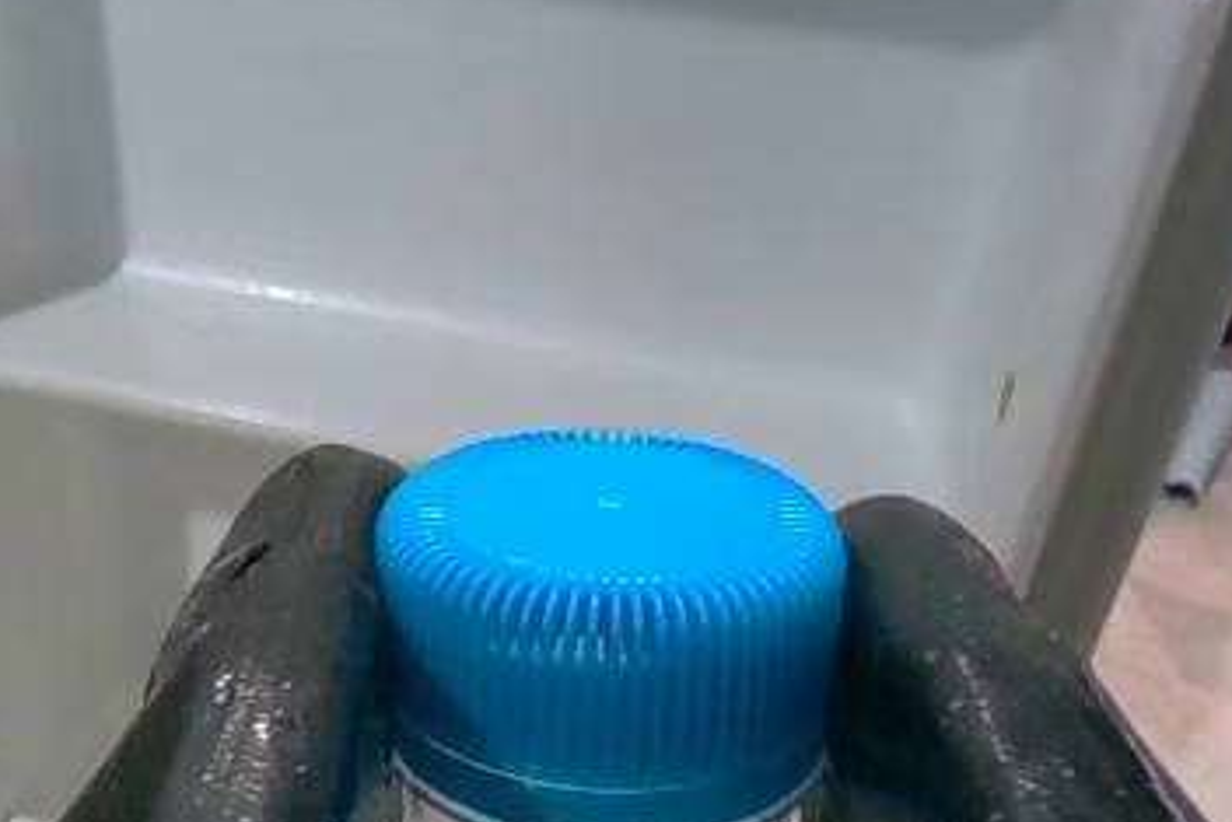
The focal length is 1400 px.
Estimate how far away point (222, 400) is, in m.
0.423
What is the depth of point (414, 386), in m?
0.429
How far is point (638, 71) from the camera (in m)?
0.390
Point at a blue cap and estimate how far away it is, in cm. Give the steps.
Pixel: (614, 606)
Edge pixels: (393, 640), (834, 640)
Span in the image = 834 − 393 = 441 px
Actual span ≈ 2.6 cm
Distance from the camera = focal length × actual span / span in the image = 1400 × 2.6 / 441 = 8.3 cm
